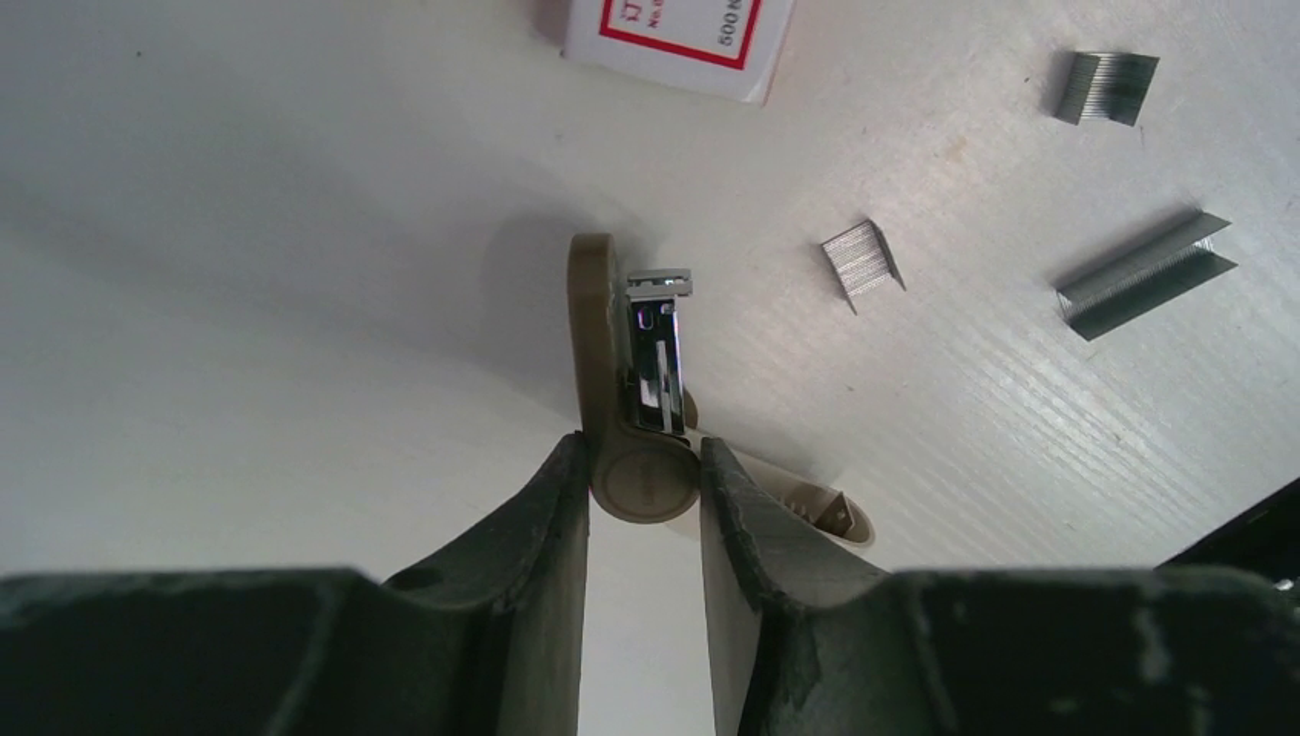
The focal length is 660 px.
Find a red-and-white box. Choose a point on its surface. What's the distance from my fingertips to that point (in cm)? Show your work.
Where the fingertips would meet: at (646, 450), depth: about 14.9 cm
Red-and-white box: at (692, 45), depth: about 11.7 cm
Forward = object depth - fingertip depth = 11.7 - 14.9 = -3.2 cm
Right of the fingertips: about 0.9 cm
Down from the fingertips: about -7.5 cm
Straight-line distance = sqrt(forward^2 + right^2 + down^2) = sqrt((-3.2)^2 + 0.9^2 + (-7.5)^2) = 8.2 cm
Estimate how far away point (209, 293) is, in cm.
15.0
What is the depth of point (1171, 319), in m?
0.167
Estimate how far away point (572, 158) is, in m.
0.138
